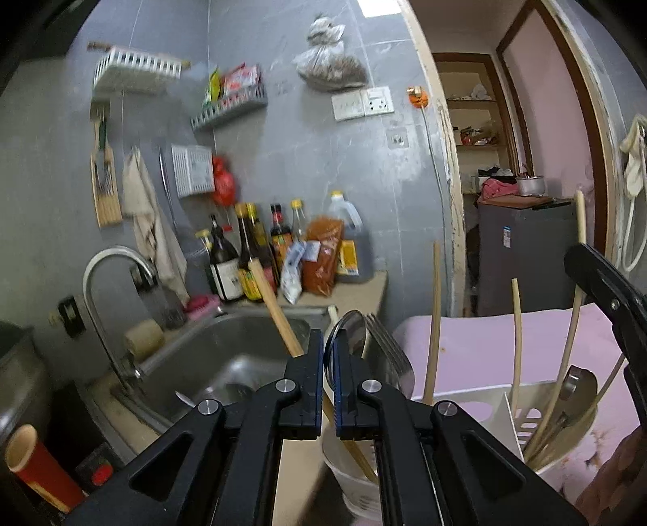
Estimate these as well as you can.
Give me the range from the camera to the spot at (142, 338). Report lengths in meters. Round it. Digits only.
0.43
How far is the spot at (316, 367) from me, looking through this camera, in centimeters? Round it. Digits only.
9
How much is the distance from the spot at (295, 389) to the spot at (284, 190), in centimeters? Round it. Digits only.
73
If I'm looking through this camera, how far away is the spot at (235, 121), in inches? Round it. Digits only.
27
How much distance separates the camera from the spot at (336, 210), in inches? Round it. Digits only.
25
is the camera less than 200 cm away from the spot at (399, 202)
yes
